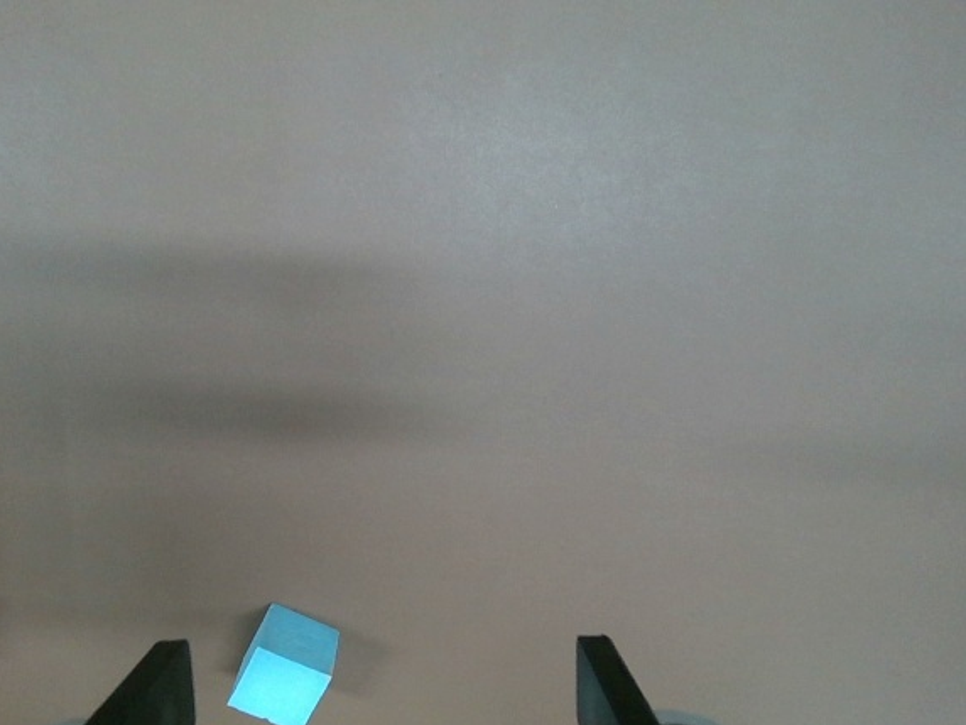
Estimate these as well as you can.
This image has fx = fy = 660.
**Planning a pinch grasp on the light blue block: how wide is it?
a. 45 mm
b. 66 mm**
b

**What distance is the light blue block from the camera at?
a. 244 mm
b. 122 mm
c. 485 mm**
c

